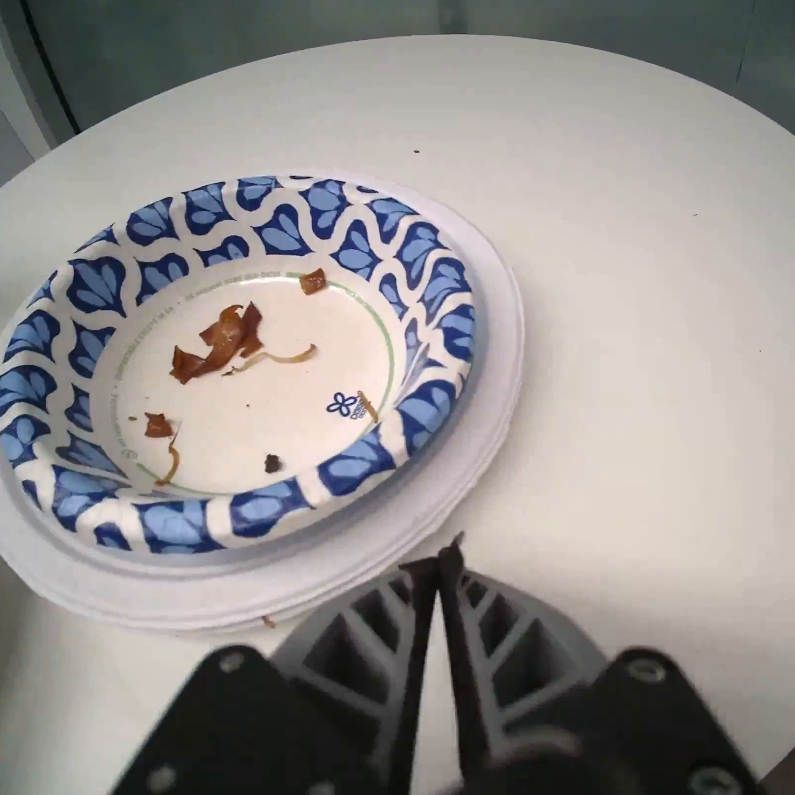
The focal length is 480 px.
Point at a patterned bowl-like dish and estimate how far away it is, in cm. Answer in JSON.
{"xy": [279, 443], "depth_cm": 19.3}
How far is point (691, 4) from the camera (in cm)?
53.2
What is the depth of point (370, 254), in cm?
22.8
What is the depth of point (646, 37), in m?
0.592
